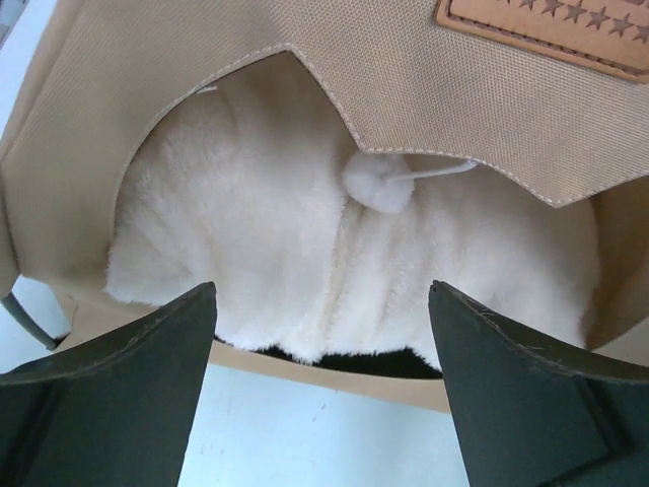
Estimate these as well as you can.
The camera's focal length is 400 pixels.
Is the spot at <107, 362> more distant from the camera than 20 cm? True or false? false
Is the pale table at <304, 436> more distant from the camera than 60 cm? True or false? false
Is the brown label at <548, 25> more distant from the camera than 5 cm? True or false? true
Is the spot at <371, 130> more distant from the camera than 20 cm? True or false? false
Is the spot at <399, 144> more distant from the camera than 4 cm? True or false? true
